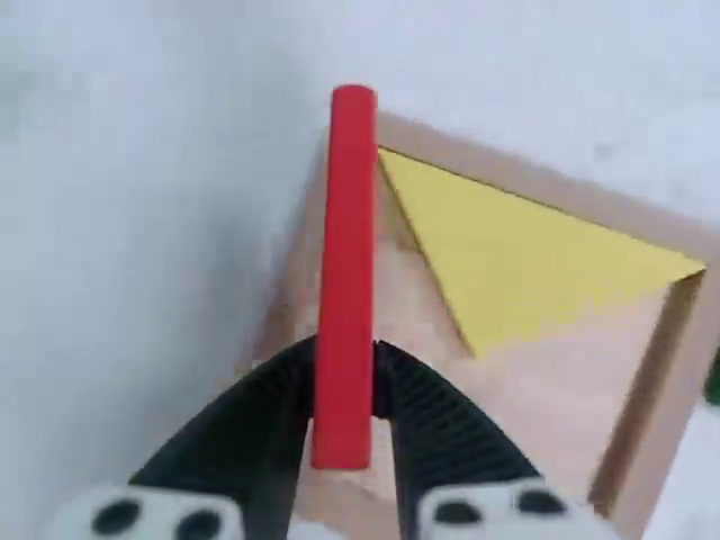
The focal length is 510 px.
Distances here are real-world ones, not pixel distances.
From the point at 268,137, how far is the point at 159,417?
104 millimetres

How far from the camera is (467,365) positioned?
0.543 feet

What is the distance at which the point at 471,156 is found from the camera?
0.169 m

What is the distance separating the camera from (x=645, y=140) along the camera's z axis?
0.538 feet

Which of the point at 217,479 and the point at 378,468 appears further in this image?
the point at 378,468

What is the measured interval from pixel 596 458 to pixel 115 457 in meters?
0.162

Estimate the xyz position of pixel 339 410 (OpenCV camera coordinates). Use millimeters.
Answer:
(-3, 29, 102)

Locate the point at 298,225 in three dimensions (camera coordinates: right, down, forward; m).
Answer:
(-0.019, -0.013, 0.175)

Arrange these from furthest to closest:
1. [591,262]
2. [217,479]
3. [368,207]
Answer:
[591,262] > [368,207] > [217,479]

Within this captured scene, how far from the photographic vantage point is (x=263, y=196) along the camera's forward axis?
17.6 cm

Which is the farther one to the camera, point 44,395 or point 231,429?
point 44,395

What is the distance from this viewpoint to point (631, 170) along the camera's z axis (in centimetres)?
16.4

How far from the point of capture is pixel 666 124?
0.163 metres

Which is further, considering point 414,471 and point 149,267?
point 149,267

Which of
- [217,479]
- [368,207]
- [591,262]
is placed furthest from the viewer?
[591,262]

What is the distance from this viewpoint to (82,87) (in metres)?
0.185

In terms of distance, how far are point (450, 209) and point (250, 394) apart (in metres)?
0.092

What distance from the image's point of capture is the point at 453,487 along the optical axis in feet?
0.265

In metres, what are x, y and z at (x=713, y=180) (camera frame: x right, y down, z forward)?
(0.114, -0.026, 0.161)

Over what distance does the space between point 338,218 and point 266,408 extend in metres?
0.043

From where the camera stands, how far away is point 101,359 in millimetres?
181

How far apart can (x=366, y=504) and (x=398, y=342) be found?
2.14 inches

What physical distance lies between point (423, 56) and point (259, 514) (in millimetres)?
147
